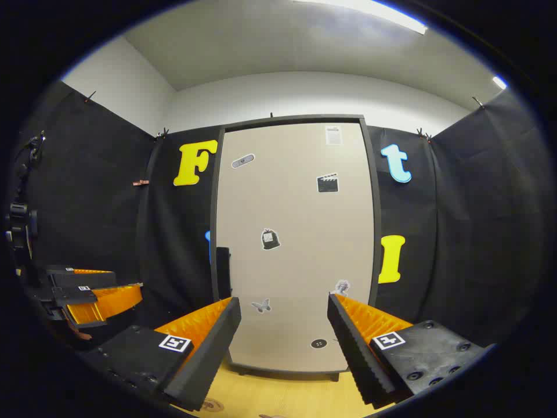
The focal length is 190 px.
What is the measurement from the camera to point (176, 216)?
900 millimetres

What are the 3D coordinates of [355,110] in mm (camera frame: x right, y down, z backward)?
(549, -807, -1076)

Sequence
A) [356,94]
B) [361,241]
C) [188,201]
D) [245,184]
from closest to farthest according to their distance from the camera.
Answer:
[361,241], [245,184], [188,201], [356,94]

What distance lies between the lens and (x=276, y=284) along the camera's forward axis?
1.234 feet

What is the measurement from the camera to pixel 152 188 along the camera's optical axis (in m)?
0.920

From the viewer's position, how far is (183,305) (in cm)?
81.4

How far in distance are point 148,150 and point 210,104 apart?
0.642m

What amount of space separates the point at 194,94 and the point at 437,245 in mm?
2254

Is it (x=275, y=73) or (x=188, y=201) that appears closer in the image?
(x=188, y=201)

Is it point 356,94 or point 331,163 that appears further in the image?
point 356,94

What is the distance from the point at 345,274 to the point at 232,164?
39.3 centimetres

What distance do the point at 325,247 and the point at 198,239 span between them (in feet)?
2.361

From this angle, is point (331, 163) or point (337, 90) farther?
point (337, 90)

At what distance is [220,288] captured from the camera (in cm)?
37.5

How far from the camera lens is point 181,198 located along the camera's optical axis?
920mm

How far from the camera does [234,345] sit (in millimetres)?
369

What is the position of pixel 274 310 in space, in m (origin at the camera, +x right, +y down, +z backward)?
(-0.009, 0.264, -0.368)

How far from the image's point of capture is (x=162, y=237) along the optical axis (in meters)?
0.874

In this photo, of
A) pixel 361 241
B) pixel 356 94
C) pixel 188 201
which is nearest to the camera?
pixel 361 241

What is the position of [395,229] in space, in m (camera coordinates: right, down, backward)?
(0.613, 0.116, -0.828)

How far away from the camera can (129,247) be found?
2.496 ft

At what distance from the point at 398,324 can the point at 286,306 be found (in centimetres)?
34.3

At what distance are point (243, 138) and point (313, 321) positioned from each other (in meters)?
0.540
